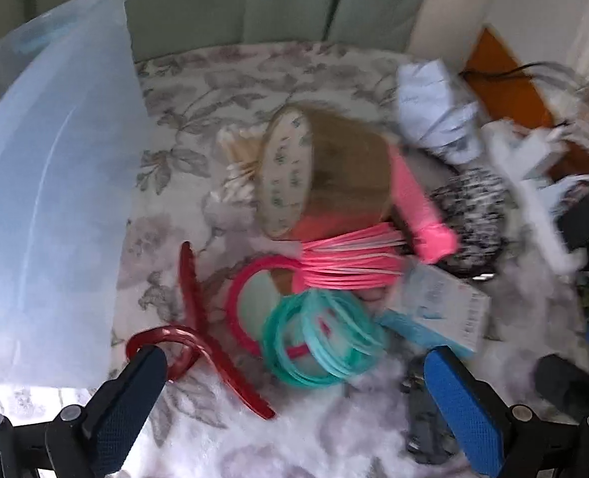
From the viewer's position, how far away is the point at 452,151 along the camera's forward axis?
25.3 centimetres

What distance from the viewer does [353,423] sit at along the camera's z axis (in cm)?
16.9

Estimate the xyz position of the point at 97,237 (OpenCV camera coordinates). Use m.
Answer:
(-0.138, -0.003, 0.183)

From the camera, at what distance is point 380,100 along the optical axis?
32.2cm

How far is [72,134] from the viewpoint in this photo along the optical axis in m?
0.138

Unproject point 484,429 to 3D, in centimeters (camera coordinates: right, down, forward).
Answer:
(5.2, 5.0, 5.9)

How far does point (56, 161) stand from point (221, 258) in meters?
0.134

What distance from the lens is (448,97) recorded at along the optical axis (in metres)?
0.224

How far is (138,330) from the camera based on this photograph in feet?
0.631

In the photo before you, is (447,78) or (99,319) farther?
(447,78)

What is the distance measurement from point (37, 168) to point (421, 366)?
0.247m

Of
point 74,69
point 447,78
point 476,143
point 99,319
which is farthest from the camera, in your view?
point 476,143

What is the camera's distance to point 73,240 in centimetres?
15.1

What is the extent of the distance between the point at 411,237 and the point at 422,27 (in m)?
0.364

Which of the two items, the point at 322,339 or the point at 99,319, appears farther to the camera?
the point at 99,319

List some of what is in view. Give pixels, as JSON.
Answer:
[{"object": "clear plastic bin", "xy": [29, 196]}]

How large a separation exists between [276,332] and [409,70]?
24.6 cm

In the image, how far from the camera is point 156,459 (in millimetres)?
149
